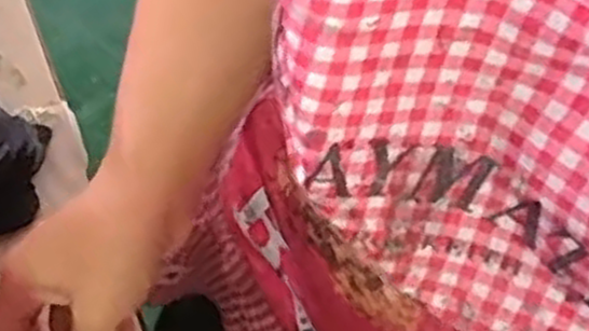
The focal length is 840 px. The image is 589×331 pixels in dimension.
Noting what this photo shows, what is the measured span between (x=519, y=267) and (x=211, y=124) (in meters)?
0.17

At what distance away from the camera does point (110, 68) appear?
1.37 metres

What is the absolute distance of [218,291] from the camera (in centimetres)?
65.6

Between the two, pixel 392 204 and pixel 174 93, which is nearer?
pixel 392 204

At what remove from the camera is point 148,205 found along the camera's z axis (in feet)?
1.23

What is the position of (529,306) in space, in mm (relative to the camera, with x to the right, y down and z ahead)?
(68, 41, 271)

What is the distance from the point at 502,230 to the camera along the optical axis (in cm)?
26.3

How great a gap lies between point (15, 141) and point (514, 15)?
36.8 centimetres

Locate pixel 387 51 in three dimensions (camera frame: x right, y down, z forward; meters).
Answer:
(0.023, -0.030, 0.226)

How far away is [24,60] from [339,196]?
390 mm

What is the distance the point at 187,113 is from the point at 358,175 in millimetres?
148

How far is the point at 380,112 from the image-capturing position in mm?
239

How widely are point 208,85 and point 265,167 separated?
59mm

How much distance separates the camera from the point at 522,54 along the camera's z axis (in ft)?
0.74

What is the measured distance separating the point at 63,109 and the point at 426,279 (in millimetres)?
353

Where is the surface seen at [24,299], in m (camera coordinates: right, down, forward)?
(-0.133, 0.067, 0.408)

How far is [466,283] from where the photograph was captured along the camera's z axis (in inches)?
10.92

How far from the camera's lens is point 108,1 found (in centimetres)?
142.2

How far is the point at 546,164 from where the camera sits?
235mm
